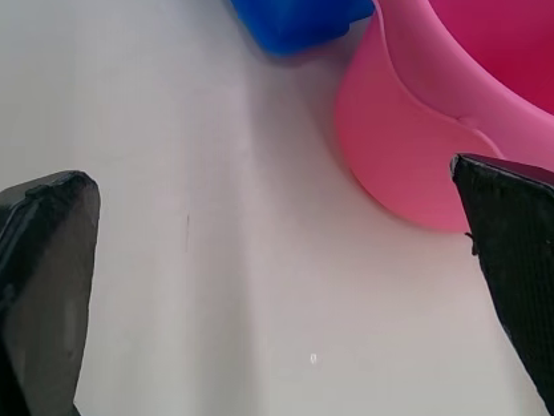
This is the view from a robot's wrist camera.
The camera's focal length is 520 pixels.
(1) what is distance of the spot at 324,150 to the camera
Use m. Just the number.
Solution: 0.230
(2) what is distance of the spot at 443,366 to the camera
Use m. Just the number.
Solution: 0.205
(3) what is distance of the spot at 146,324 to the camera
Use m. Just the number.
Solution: 0.187
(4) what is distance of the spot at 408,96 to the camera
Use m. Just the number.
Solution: 0.163
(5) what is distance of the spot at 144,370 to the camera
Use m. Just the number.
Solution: 0.181
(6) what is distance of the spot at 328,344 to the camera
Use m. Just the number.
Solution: 0.199
